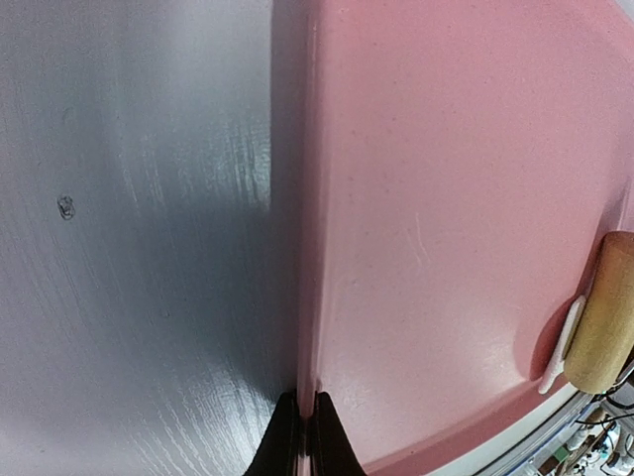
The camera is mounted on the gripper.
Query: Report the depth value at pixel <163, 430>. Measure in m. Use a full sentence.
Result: Seen from the camera, pixel <163, 430> lies at a depth of 0.084 meters.
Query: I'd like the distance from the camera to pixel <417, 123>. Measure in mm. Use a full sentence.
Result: In camera coordinates, pixel <417, 123> has a depth of 75 millimeters.
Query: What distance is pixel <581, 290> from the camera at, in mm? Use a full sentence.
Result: The distance from the camera to pixel <581, 290> is 161 millimeters.
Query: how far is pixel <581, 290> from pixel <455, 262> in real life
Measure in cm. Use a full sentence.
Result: Measured in 3D, the distance from pixel <455, 262> to pixel <581, 290> is 14.1 centimeters.
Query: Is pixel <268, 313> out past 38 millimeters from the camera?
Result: Yes
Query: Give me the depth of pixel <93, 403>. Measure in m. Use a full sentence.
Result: The distance from the camera to pixel <93, 403> is 0.071 meters.
